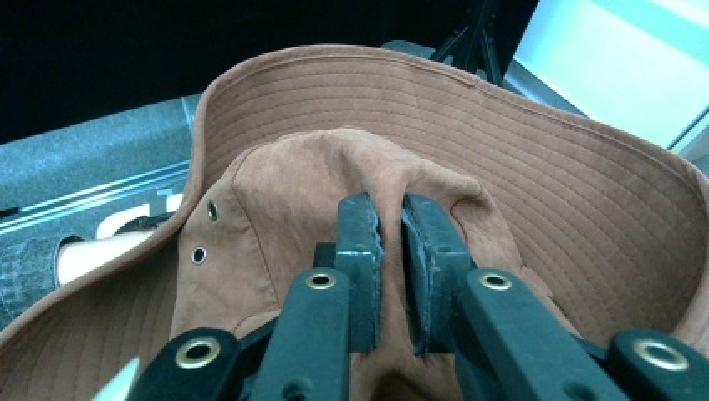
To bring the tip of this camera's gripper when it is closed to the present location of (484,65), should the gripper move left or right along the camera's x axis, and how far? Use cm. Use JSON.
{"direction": "right", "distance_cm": 49.6}

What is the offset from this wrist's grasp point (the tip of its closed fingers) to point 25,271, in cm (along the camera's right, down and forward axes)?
(-27.0, 5.0, 17.5)

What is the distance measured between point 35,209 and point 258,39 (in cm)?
89.8

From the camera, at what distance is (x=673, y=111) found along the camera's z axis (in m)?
1.134

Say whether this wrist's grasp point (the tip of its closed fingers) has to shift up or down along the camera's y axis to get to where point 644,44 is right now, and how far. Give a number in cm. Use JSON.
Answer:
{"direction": "up", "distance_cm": 49.0}

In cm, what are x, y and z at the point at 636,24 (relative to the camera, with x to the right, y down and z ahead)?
(87.0, -54.3, 111.2)

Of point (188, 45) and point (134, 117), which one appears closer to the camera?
point (188, 45)

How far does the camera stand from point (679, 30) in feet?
3.394

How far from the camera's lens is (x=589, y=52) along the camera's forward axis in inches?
49.93

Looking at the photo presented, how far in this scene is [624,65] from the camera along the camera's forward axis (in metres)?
1.192

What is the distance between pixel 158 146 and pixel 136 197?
223 millimetres

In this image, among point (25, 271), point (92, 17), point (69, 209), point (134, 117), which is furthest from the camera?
point (134, 117)

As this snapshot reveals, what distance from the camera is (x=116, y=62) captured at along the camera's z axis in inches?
42.75

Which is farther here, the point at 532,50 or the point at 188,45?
the point at 532,50

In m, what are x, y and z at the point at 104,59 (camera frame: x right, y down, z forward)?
(-0.737, -0.417, 1.065)

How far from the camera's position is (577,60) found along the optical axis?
1.317 metres

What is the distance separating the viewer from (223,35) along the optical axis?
116.0 cm

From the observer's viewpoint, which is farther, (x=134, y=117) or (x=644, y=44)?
(x=134, y=117)

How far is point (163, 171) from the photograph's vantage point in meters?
1.257

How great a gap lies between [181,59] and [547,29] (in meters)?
1.313

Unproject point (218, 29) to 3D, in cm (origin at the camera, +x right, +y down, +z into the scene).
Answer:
(-42.5, -53.6, 113.2)

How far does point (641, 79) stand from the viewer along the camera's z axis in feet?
3.838

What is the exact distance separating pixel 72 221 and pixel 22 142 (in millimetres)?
424

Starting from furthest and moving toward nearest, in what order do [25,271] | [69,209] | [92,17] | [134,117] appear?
[134,117]
[69,209]
[92,17]
[25,271]

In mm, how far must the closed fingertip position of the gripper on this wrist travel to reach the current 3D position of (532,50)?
1637

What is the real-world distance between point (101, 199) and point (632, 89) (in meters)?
1.797

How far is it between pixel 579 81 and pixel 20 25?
5.683 ft
